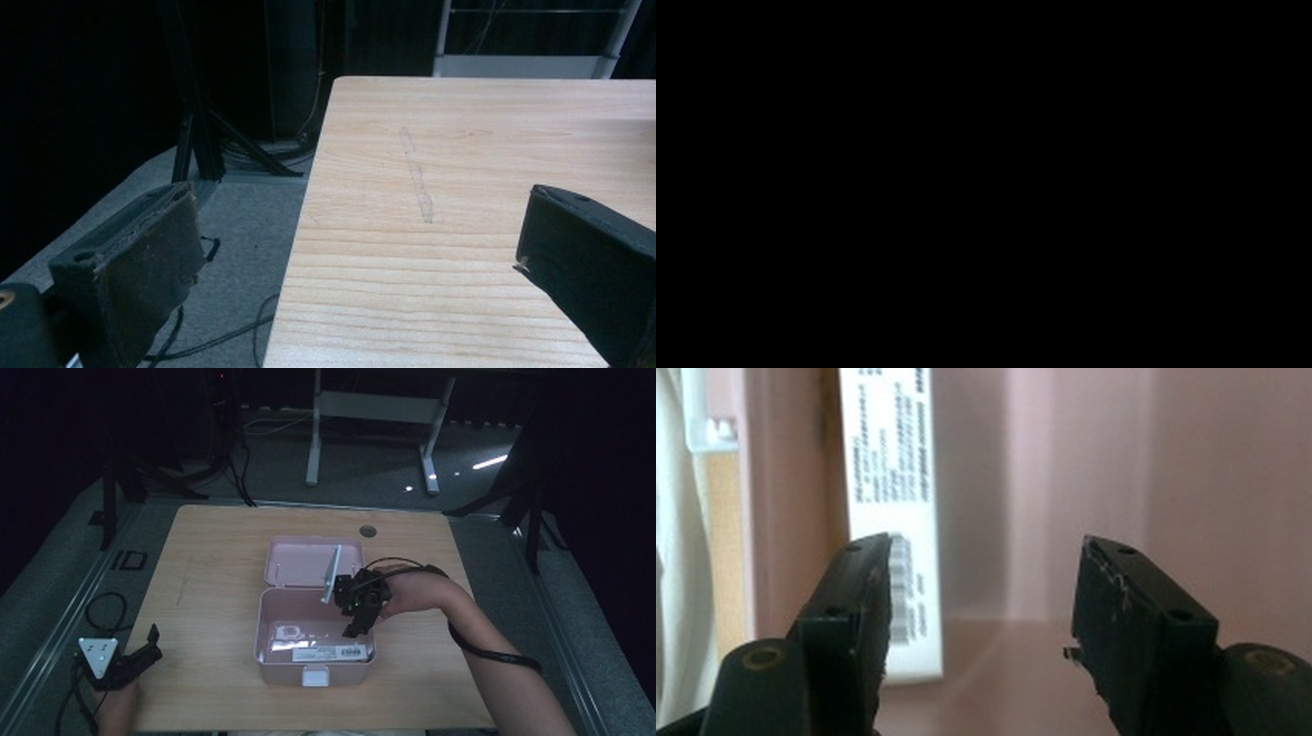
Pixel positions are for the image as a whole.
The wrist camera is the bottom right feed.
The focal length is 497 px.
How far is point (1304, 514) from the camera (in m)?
0.243
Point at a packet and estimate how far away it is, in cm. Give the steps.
Location: (893, 453)
Opposite edges: (845, 483), (934, 480)
Size in pixels = √((934 - 845)² + (483 - 480)²) = 89 px
Actual size ≈ 2.8 cm
Distance from the camera = focal length × actual size / size in pixels = 497 × 2.8 / 89 = 15.6 cm
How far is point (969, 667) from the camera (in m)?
0.263
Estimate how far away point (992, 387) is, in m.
0.242
